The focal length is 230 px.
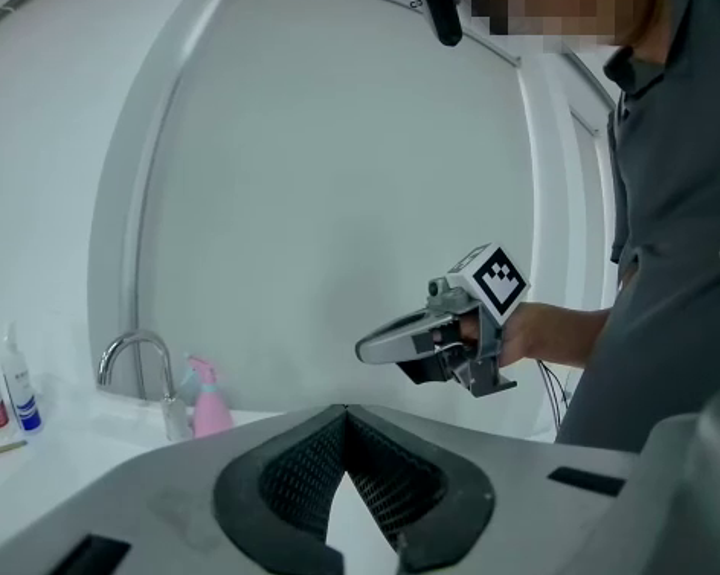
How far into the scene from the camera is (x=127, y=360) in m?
0.470

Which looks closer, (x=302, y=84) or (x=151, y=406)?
(x=151, y=406)

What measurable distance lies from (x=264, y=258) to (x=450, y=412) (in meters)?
0.920

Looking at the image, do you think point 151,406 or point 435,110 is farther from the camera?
point 435,110

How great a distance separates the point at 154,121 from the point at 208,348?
0.736 meters

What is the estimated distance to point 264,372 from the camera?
63.8 centimetres

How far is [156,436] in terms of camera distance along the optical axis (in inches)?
12.59

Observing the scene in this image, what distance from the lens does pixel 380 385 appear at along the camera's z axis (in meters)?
0.754

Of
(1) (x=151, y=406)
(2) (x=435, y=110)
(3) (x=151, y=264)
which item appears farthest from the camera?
(2) (x=435, y=110)

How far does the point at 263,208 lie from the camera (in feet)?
2.014

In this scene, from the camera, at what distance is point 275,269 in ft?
2.081

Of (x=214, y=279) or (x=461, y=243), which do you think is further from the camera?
(x=461, y=243)

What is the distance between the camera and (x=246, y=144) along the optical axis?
0.584 metres

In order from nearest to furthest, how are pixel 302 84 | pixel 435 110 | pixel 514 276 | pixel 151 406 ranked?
pixel 514 276 < pixel 151 406 < pixel 302 84 < pixel 435 110

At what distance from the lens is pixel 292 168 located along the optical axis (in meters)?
0.631

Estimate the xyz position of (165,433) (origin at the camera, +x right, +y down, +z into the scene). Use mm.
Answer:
(-408, 313, 337)

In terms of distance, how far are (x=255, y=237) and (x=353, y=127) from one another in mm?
482

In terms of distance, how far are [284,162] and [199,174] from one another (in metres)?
0.260

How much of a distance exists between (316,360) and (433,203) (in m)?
0.663

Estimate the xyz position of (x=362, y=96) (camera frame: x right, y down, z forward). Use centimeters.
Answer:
(2.0, -67.1, 68.2)

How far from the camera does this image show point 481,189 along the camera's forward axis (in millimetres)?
843

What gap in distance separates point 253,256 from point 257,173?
0.253 meters

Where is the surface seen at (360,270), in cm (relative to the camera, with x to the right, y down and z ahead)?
(0.3, -5.2, 71.0)
